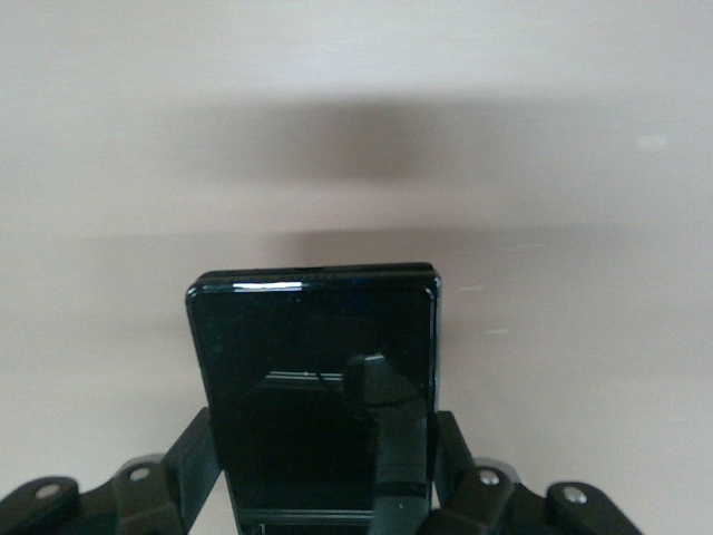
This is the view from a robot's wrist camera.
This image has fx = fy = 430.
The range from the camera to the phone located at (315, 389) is 13.0 centimeters.
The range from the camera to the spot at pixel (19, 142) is 17.9 centimeters.
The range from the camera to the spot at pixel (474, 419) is 22.2 centimeters.
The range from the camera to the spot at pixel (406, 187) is 17.8 centimeters.
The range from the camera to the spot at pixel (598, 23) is 15.2 centimeters.
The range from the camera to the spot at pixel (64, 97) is 17.1 centimeters.
